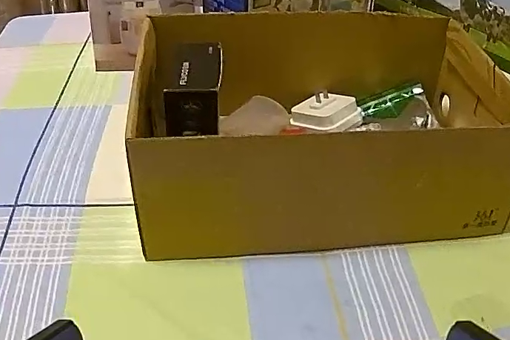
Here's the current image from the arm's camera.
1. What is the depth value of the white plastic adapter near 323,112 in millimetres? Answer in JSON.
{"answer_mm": 564}
